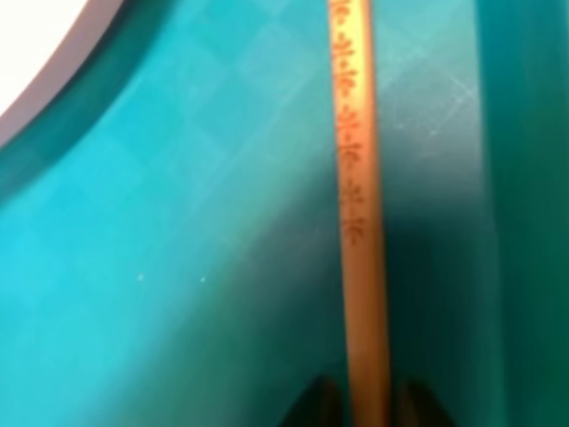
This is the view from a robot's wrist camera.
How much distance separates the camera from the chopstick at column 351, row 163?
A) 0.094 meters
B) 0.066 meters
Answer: A)
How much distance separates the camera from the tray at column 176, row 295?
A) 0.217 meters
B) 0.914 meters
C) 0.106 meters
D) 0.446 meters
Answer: C)
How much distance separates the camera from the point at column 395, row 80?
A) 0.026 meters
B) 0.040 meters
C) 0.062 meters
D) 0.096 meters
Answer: D)
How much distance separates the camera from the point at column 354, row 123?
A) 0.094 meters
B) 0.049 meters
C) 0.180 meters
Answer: A)
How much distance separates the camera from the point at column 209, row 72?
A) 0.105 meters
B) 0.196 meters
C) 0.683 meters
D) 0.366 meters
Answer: A)
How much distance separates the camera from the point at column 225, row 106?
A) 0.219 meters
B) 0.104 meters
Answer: B)
